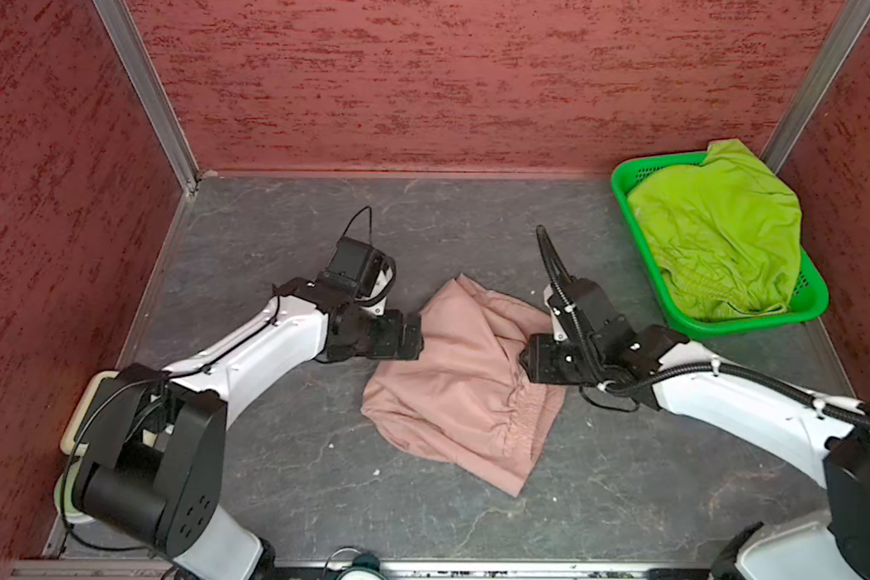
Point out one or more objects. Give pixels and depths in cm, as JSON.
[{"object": "lime green shorts", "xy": [722, 233], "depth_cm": 108.9}]
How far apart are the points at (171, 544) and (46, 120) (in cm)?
65.3
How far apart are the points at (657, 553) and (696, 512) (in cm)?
8.5
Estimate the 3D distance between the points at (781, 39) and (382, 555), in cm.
103.3
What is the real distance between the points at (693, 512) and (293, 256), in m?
0.77
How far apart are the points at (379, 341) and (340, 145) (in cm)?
52.7
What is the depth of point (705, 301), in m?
1.02
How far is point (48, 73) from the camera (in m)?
0.84
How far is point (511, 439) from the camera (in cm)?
83.7
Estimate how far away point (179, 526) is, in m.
0.45
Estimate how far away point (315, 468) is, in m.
0.86
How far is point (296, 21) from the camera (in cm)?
99.5
